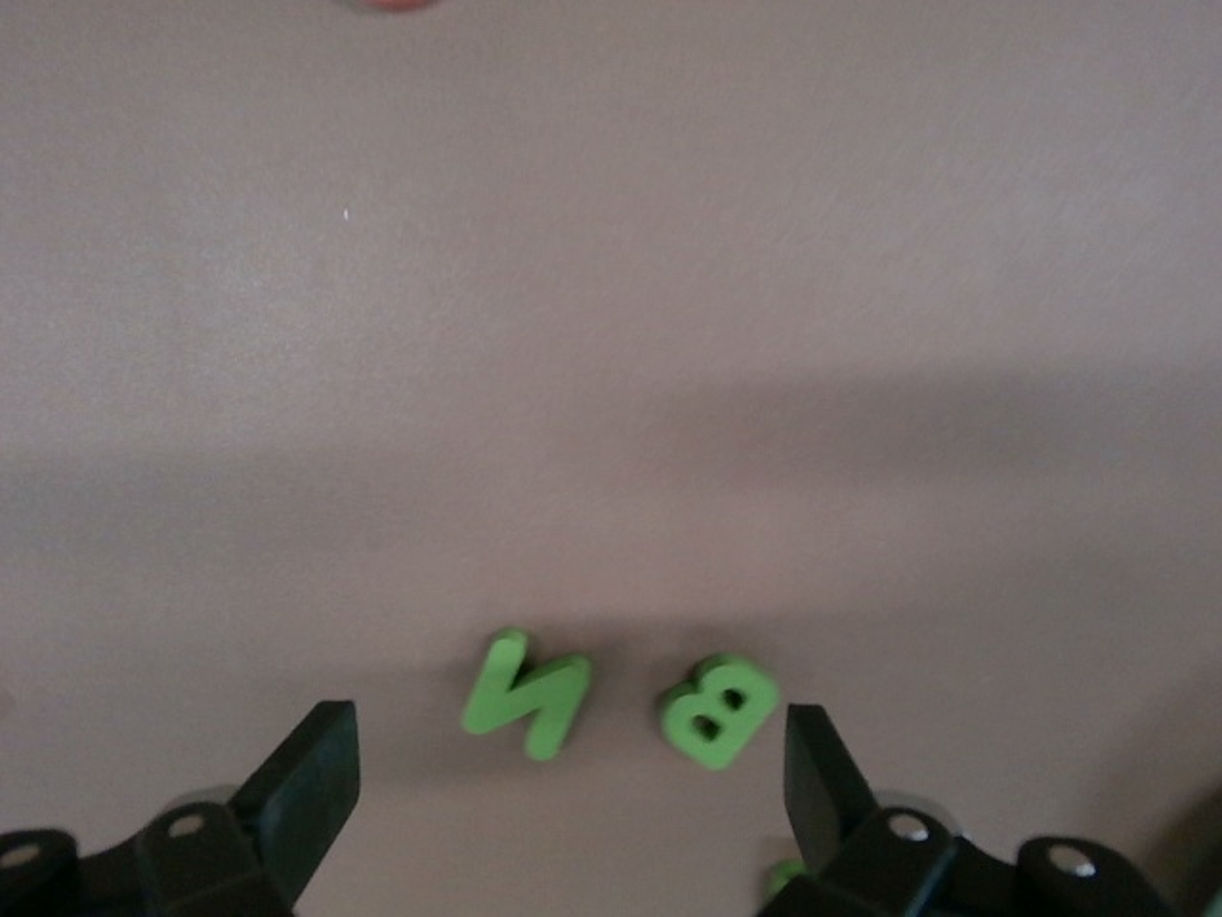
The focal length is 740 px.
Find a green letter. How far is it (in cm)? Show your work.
Position in the image: (548, 692)
Edges: (479, 674), (574, 714)
Apparent size = √((574 − 479)² + (714 − 674)²) = 103 px
True size ≈ 3.0 cm
Distance from the camera = focal length × true size ÷ apparent size = 740 × 3.0 ÷ 103 = 21.6 cm
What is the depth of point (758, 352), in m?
0.209
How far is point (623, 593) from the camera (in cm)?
22.0
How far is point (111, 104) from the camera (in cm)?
19.9
